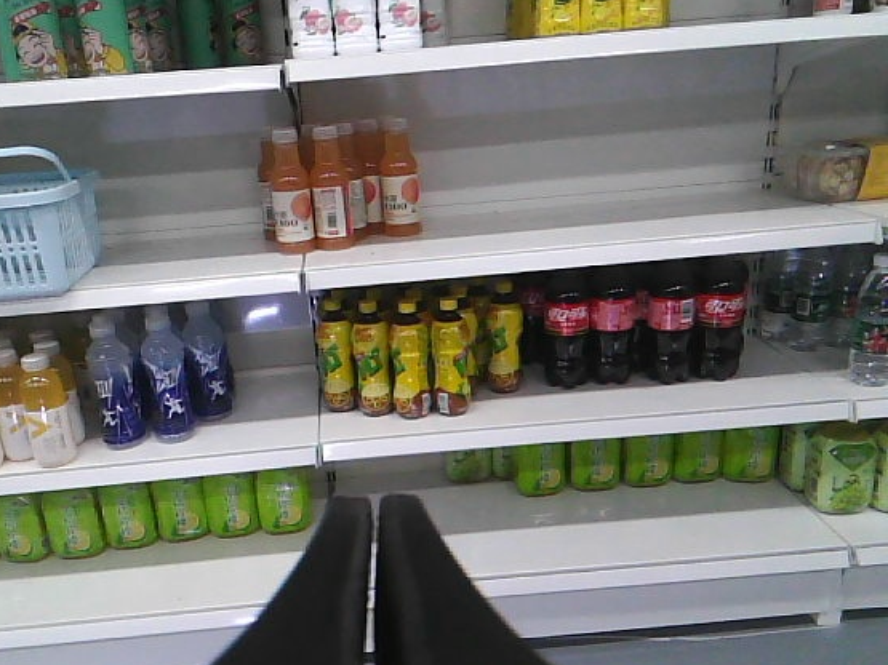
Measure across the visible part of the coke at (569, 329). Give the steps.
Actual span: about 7.4 cm
Edges: (544, 329), (588, 329)
Span in pixels = 588 - 544 = 44 px
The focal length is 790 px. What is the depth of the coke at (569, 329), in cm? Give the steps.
Distance = focal length * actual span / span in pixels = 790 * 7.4 / 44 = 132.9 cm
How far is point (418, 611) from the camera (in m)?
0.08
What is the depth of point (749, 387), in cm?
139.3
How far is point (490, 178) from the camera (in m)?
1.51
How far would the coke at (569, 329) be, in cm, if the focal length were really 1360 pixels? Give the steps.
Distance = focal length * actual span / span in pixels = 1360 * 7.4 / 44 = 228.7 cm
